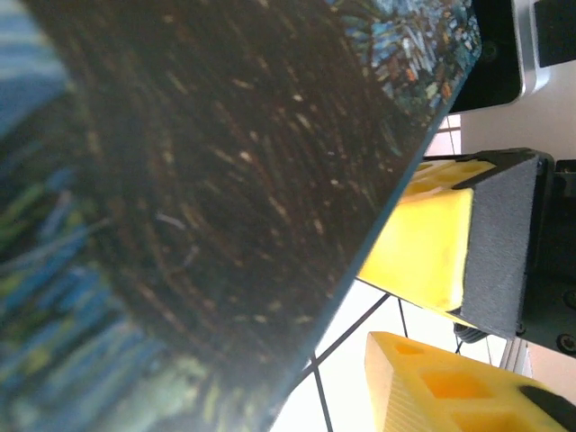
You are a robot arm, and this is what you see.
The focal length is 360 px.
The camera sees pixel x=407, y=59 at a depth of seven centimetres.
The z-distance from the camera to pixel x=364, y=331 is twenty centimetres.
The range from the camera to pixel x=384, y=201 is six centimetres.
